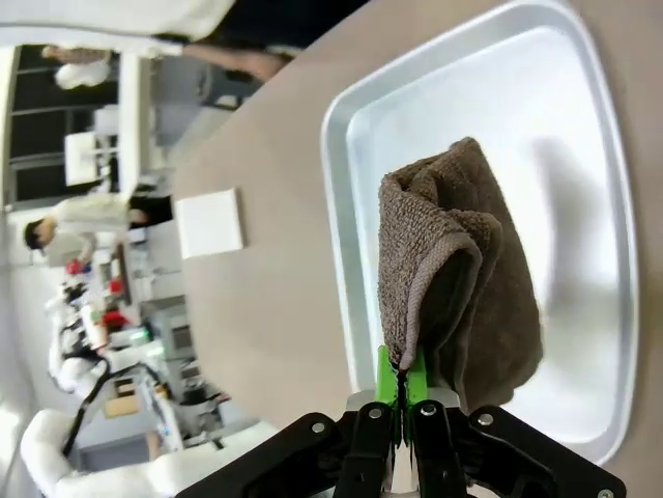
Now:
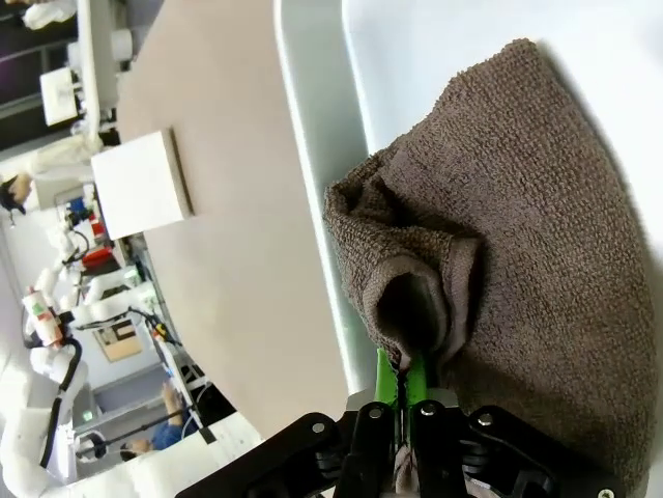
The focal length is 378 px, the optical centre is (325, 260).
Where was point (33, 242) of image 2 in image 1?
[39, 295]
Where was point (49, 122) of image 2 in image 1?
[68, 183]
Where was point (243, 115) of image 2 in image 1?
[295, 182]
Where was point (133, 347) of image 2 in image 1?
[130, 406]
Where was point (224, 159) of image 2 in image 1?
[278, 207]
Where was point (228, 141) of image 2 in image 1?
[283, 196]
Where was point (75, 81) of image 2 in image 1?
[98, 147]
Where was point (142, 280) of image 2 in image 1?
[150, 340]
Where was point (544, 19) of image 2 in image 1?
[408, 143]
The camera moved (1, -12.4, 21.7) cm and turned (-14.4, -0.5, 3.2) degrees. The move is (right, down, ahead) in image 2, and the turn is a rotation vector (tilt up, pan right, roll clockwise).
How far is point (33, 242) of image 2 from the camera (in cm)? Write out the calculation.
In image 1: (39, 295)
Lens distortion: too large to triangulate
Estimated depth ≈ 433.7 cm
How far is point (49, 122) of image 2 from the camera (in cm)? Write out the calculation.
In image 1: (68, 183)
Lens distortion: too large to triangulate
Estimated depth ≈ 345.3 cm
